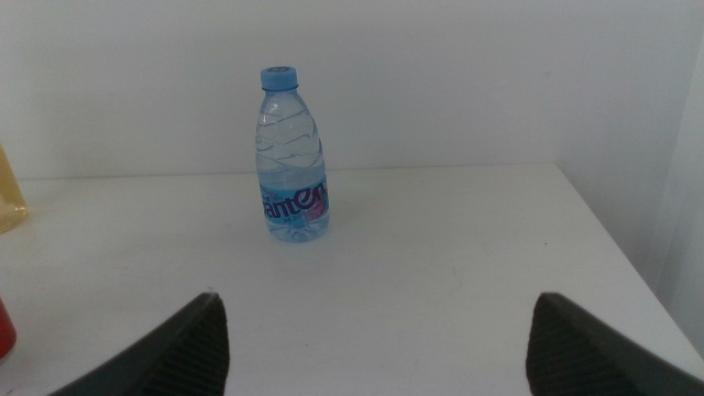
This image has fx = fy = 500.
The lateral and vertical move bringing the gripper in line with the red can near [8, 334] is 25.9 cm left and 15.0 cm down.
The camera is separated from the red can near [8, 334] by 36.5 cm.
